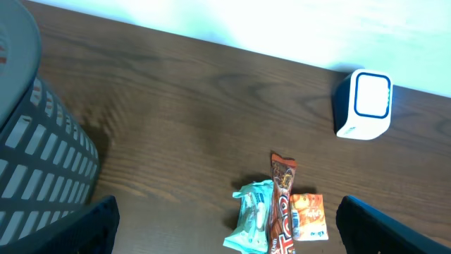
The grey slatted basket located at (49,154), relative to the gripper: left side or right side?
left
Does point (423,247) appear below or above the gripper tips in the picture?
below
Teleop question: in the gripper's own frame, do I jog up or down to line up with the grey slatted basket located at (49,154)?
down
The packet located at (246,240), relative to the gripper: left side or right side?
right
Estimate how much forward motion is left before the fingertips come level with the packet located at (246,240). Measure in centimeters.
16.6 centimeters
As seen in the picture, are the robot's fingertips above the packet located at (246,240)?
yes
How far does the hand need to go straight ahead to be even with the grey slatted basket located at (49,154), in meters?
0.119 meters
